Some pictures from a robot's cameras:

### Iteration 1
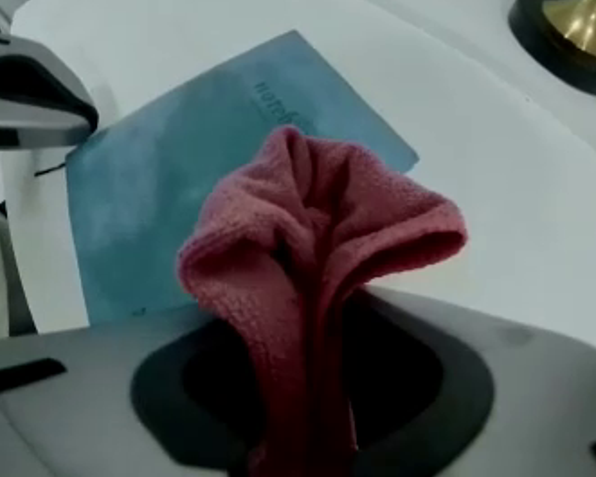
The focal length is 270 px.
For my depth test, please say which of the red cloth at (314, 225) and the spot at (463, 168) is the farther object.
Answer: The spot at (463, 168) is further away.
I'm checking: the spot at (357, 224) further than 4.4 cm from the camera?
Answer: yep
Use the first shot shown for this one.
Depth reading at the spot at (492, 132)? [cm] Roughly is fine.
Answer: Somewhere near 15 cm.

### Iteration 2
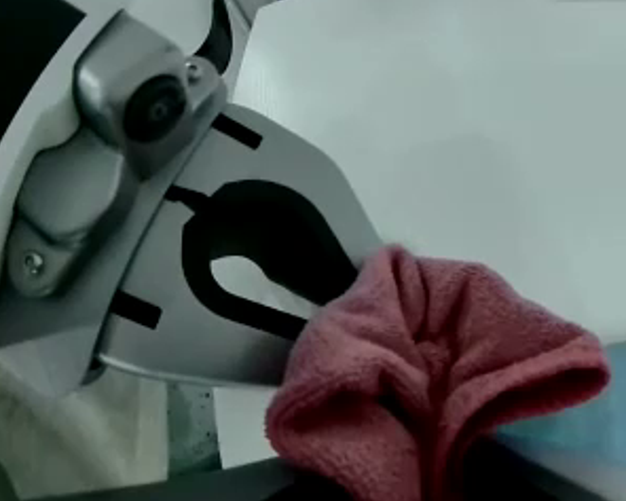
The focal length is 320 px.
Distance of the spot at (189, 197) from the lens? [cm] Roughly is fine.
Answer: It's roughly 11 cm from the lens.
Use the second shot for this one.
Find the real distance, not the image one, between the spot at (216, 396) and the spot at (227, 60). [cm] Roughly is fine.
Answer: ~121 cm
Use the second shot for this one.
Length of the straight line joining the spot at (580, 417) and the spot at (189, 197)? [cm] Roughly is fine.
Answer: It's about 16 cm.
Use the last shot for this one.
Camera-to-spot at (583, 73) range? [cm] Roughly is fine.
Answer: That's 18 cm.
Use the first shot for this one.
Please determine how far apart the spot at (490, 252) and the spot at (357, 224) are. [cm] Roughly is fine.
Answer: About 10 cm apart.
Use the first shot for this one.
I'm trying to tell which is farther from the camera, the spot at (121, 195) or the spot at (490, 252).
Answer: The more distant is the spot at (121, 195).
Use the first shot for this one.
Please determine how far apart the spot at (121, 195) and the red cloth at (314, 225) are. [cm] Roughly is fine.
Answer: Estimated: 14 cm.
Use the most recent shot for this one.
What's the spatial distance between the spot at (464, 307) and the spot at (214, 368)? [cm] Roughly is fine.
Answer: ~8 cm
